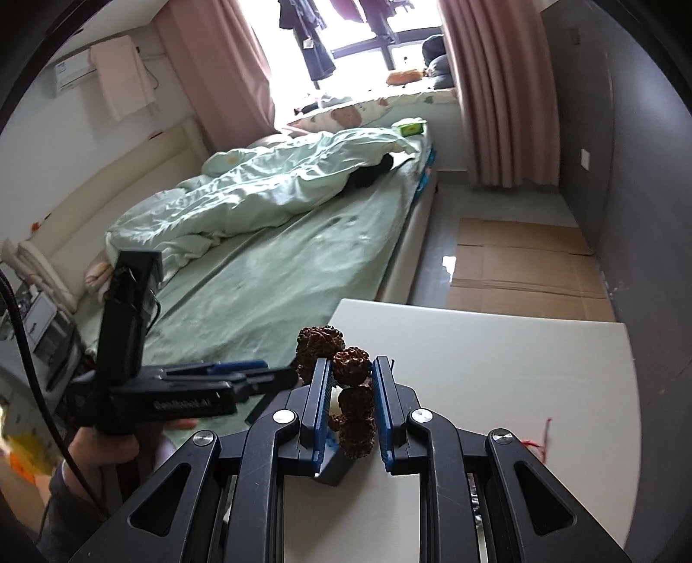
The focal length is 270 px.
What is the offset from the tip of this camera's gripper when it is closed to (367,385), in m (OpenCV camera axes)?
(0.007, 0.004, -0.011)

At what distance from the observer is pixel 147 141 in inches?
57.46

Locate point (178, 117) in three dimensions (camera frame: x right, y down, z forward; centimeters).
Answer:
(-156.6, -166.0, 164.3)

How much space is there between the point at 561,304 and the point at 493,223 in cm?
58.5

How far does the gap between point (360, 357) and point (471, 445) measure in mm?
66

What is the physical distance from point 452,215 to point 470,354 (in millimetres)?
1201

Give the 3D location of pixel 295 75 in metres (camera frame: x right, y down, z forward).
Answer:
(-0.514, -2.119, 1.846)

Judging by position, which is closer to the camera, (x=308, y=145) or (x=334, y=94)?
(x=308, y=145)

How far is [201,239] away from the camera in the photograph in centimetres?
77.0

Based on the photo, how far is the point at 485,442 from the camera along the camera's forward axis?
65mm

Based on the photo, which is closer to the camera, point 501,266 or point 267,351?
point 267,351

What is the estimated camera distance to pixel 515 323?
290 millimetres

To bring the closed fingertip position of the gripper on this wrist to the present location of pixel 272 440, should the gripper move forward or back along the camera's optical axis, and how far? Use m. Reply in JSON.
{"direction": "back", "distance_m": 0.062}

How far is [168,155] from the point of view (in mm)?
1672

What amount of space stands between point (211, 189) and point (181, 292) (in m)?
0.662

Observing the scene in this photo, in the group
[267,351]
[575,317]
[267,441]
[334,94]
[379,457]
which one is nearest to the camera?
[267,441]

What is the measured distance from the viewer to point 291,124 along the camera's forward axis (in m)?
1.637

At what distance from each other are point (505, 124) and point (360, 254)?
125.8cm

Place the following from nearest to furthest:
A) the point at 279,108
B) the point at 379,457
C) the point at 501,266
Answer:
1. the point at 379,457
2. the point at 501,266
3. the point at 279,108

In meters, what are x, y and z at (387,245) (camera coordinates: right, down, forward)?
(0.087, -0.122, 0.604)

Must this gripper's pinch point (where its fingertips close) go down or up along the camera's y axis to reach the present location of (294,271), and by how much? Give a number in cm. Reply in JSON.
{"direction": "up", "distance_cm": 8.8}

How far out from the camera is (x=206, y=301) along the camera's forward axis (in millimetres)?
533

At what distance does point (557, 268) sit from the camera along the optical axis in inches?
33.07

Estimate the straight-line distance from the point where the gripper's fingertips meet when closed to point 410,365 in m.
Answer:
0.191

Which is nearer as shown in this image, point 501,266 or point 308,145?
point 501,266

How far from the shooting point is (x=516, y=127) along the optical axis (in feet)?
3.275

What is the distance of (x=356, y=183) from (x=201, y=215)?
1.689ft
